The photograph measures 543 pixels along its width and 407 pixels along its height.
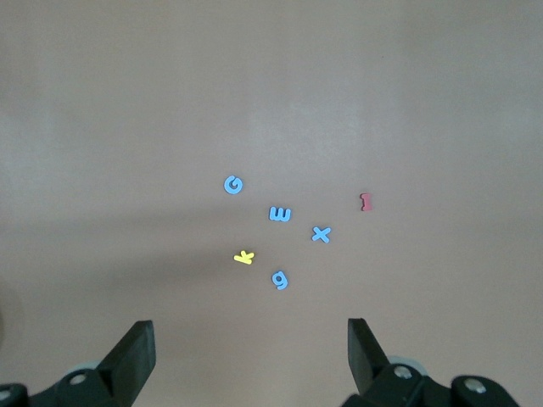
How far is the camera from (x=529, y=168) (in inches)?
24.14

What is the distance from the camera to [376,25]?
56.6cm

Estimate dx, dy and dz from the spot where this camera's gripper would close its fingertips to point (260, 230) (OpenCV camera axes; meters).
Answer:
(-0.012, -0.013, 0.437)

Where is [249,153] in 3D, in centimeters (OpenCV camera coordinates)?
(-4.3, -9.0, 58.2)

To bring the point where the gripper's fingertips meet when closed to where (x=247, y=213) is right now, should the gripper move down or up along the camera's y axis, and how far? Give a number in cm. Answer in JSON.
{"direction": "up", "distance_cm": 4.5}

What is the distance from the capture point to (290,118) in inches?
22.73

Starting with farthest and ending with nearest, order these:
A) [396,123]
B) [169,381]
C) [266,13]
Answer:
[169,381], [396,123], [266,13]

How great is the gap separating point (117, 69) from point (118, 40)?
4.7 centimetres

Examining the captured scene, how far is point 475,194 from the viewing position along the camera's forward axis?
2.016ft

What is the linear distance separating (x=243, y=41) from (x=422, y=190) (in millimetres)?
417

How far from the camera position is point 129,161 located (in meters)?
0.571

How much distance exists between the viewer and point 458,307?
642mm

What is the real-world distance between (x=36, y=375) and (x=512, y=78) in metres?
1.035

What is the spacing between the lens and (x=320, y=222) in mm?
605

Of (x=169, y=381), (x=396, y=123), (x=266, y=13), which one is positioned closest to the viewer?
(x=266, y=13)

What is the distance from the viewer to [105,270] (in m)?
0.593

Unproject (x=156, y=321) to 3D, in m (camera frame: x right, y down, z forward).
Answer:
(-0.219, 0.219, 0.611)

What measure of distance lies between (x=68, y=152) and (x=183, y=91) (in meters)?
0.225

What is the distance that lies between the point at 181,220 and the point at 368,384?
51.3cm

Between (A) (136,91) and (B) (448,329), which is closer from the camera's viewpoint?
(A) (136,91)

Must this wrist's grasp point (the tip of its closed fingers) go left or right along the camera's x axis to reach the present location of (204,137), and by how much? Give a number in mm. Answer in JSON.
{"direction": "left", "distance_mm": 109}

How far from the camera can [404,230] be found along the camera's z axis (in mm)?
616

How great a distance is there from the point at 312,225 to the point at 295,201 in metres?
0.056

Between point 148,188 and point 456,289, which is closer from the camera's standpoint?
point 148,188

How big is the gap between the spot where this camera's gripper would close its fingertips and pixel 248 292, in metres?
0.465

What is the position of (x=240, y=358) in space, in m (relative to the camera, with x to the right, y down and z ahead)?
(-0.063, 0.296, 0.630)
